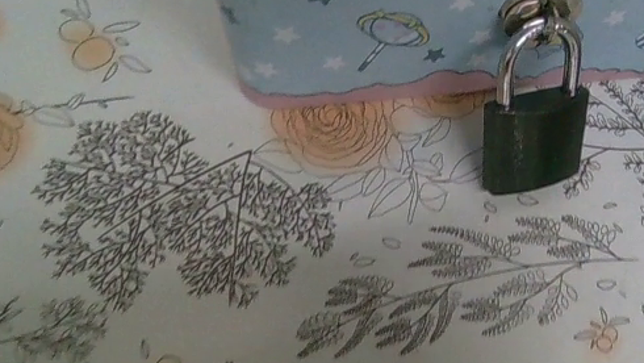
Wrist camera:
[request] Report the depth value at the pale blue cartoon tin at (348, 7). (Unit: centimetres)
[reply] Approx. 12.3 cm.
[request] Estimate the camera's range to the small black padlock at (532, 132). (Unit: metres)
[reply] Approx. 0.148 m.
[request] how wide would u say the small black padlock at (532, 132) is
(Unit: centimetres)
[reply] Approx. 3.1 cm.
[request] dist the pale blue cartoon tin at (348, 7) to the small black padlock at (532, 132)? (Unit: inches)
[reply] Approx. 2.4 in.
